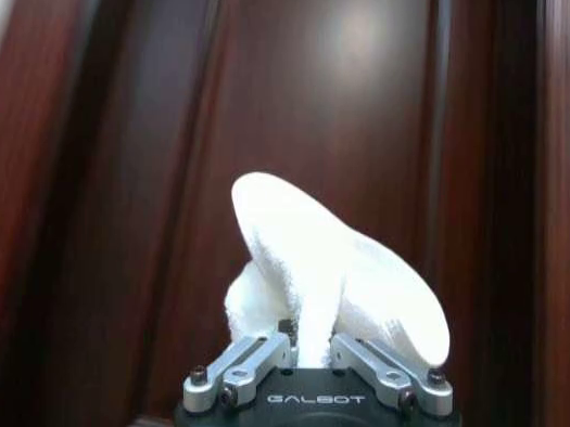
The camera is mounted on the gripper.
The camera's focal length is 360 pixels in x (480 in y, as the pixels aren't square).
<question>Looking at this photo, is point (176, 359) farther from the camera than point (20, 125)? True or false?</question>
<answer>true</answer>
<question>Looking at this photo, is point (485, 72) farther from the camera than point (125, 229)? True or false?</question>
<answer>true</answer>
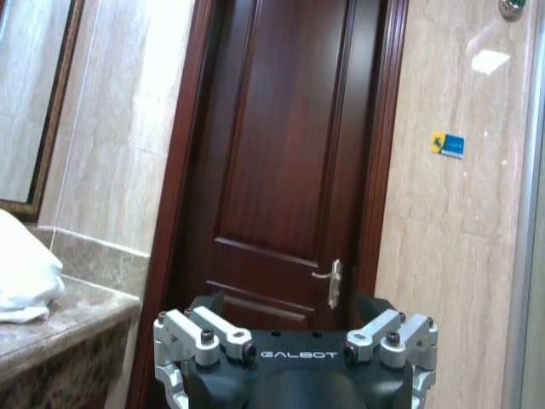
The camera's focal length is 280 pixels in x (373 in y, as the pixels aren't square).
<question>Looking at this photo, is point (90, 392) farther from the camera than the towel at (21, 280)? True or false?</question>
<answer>true</answer>
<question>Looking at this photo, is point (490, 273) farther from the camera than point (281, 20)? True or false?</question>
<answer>false</answer>
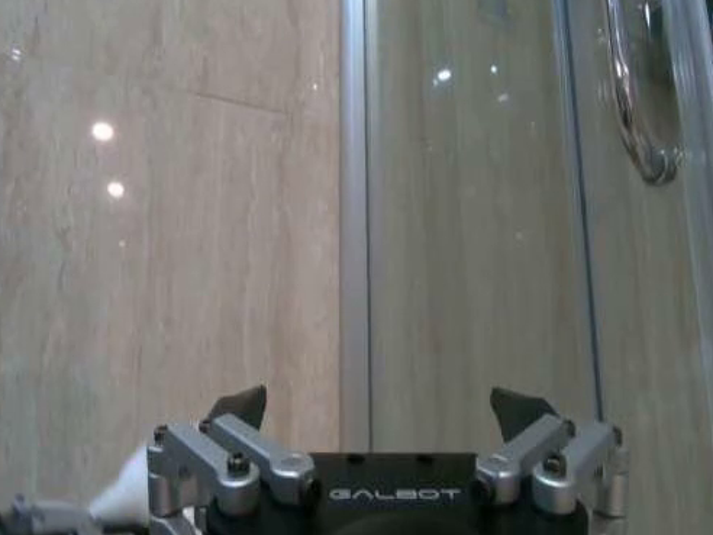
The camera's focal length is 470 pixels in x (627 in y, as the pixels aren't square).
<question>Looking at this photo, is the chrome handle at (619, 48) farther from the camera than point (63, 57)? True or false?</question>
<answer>false</answer>
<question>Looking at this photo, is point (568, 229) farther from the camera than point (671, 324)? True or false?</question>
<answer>true</answer>
